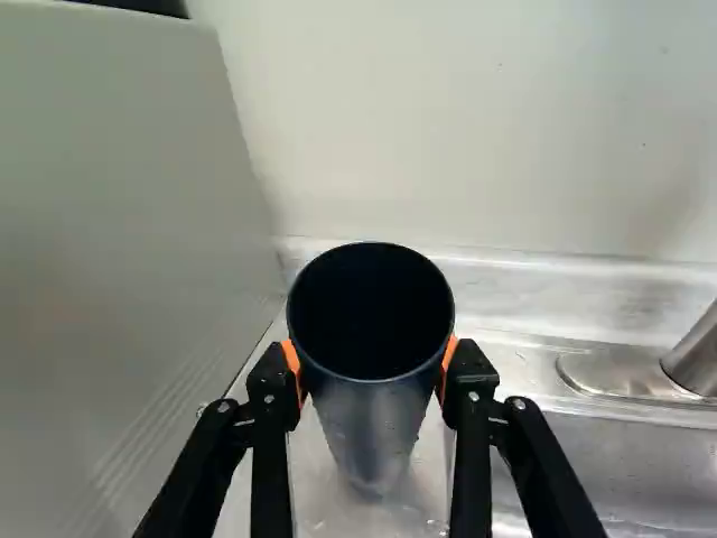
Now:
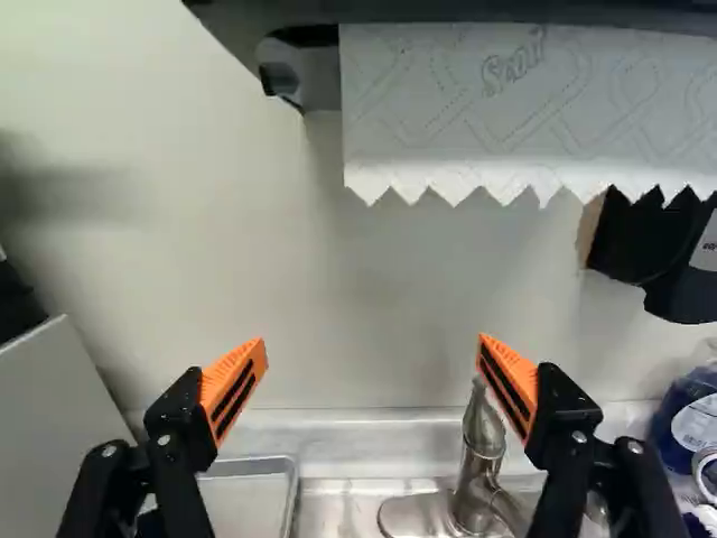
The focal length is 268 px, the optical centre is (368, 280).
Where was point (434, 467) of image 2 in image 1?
[619, 336]
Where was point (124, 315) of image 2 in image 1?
[264, 83]
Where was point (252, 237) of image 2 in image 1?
out of view
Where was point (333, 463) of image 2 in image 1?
[485, 314]
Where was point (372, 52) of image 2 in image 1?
out of view
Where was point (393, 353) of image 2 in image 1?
[625, 160]
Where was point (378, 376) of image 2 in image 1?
[583, 199]
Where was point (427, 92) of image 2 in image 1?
out of view
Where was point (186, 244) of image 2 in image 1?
out of view
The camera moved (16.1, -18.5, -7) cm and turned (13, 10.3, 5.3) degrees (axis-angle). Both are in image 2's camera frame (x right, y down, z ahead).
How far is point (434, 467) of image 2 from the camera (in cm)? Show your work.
Match in image 1: (619, 336)
Lens distortion: small
Corrected for the turn = (619, 336) rotated by (-13, -10.3, -5.3) degrees = (559, 371)
Parallax in x = 559 - 434 = 125 px
Pixels from centre = 559 - 368 = 191 px
Depth = (focal length * move right - pixels from centre * move ahead) / parallax = (268 * 16.1 - 191 * (-7)) / 125 = (4314.8 - (-1337)) / 125 = 5651.8 / 125 = 45.2 cm
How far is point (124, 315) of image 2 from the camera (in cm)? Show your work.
Match in image 1: (264, 83)
Lens distortion: small
Corrected for the turn = (264, 83) rotated by (-13, -10.3, -5.3) degrees = (207, 163)
Parallax in y = 163 - 315 = -152 px
Pixels from centre = 163 - 280 = -117 px
Depth = (focal length * move down - pixels from centre * move ahead) / parallax = (268 * (-18.5) - (-117) * (-7)) / (-152) = (-4958 - 819) / (-152) = -5777 / (-152) = 38.0 cm
